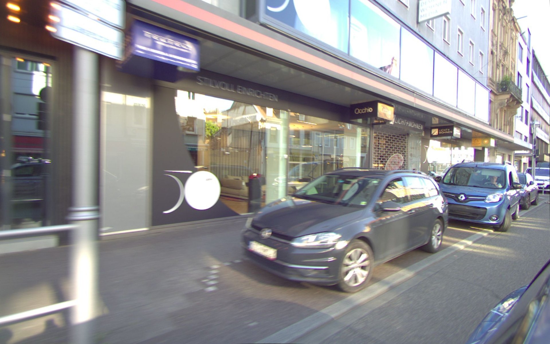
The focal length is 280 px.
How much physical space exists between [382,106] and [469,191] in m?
3.28

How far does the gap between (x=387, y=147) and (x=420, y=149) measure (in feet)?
5.11

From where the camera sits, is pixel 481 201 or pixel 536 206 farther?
pixel 536 206

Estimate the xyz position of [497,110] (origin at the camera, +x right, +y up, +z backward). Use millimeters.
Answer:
(19188, 4738, -24145)

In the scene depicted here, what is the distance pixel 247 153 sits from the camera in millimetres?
13678

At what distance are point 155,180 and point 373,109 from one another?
6542 mm

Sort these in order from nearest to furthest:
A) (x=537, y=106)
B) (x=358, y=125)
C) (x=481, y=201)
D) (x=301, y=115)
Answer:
(x=481, y=201)
(x=301, y=115)
(x=358, y=125)
(x=537, y=106)

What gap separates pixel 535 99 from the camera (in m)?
37.6

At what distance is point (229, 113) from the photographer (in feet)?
31.4

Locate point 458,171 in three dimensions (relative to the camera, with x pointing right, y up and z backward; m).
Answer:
(6.22, -0.09, -9.44)

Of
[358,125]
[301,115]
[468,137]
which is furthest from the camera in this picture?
[468,137]

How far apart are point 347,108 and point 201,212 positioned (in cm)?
626

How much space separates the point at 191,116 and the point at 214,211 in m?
5.05

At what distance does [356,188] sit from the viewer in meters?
5.53

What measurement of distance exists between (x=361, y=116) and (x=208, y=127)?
6.68 metres

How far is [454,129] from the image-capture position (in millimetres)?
13157

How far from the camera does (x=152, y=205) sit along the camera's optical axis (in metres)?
5.69

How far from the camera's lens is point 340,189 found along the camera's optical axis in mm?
5610

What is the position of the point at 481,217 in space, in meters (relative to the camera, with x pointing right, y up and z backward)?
(5.25, -1.17, -7.10)

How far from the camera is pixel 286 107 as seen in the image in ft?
26.3

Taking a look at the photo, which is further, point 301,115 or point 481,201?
point 301,115

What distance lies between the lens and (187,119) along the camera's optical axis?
11065 mm

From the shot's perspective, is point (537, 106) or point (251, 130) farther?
point (537, 106)
